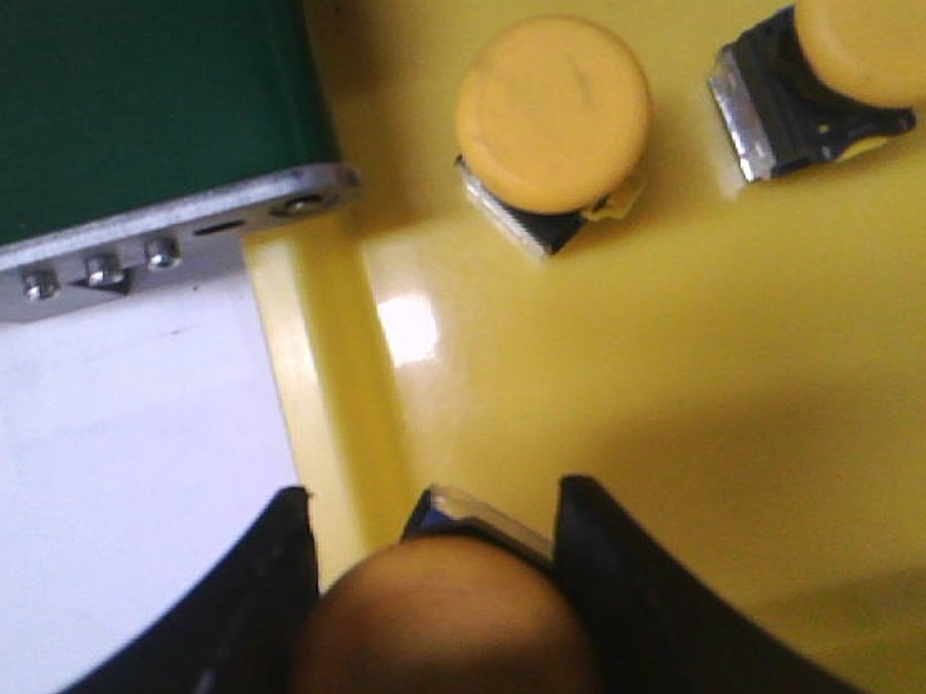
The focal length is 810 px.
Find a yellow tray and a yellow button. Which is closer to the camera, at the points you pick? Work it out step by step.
Yellow tray: at (736, 351), depth ≈ 22.7 cm
Yellow button: at (555, 93), depth ≈ 16.0 cm
Depths: 16.0 < 22.7
Closer to the camera: yellow button
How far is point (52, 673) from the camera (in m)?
0.242
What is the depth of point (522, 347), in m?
0.233
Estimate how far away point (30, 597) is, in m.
0.244
